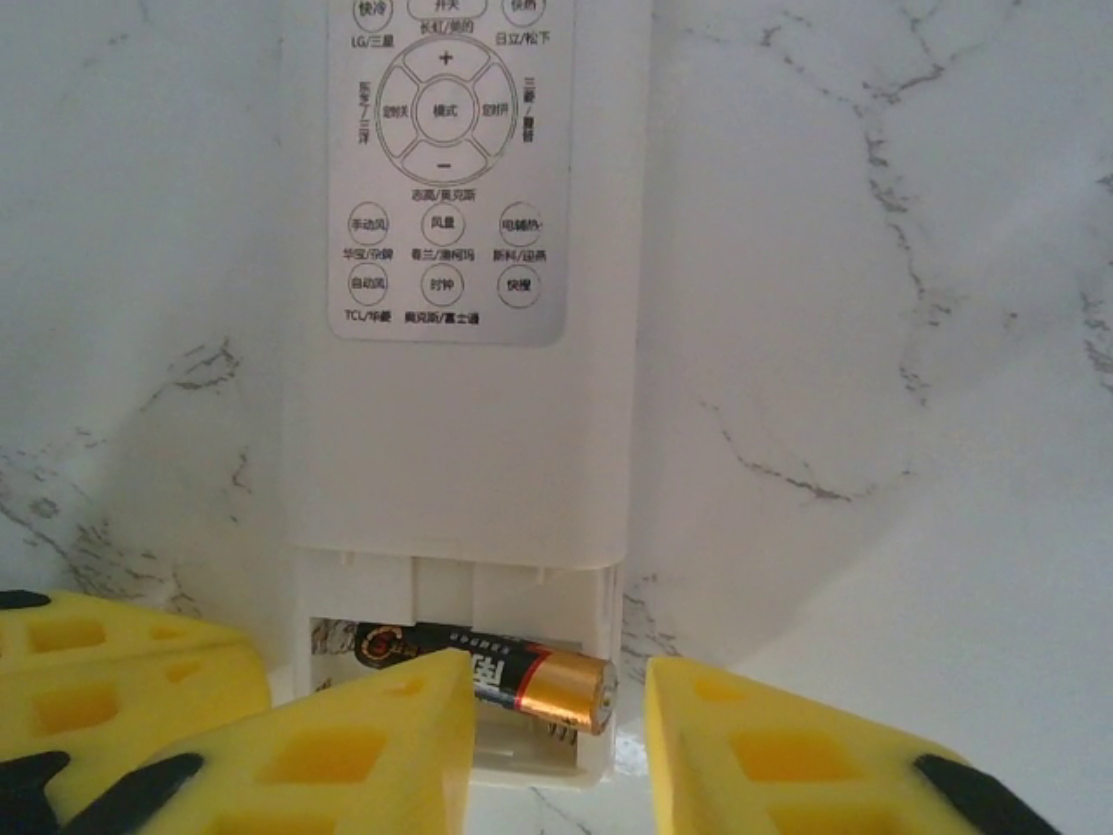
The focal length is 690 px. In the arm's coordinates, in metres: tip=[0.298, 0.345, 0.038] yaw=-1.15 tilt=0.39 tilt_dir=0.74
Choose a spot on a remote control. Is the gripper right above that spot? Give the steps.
Remote control: pixel (461, 434)
Going straight down, the gripper lands at: (566, 669)
Gap right in the picture ≈ -0.016 m
Gap up in the picture ≈ 0.033 m
Picture right, in the arm's axes = (cos(yaw), sin(yaw)) = (cos(-1.15), sin(-1.15)) = (0.408, -0.913)
Picture up, in the arm's axes = (-sin(yaw), cos(yaw)) = (0.913, 0.408)
Move = gap right × picture right + gap up × picture up = -0.016 × (0.408, -0.913) + 0.033 × (0.913, 0.408) = (0.024, 0.028) m
Goal = tip + move = (0.298, 0.345) + (0.024, 0.028) = (0.322, 0.373) m
Distance to move = √(0.024² + 0.028²) = 0.037 m
Lined up (within 0.02 m)? 0.037 ≥ 0.02, so no
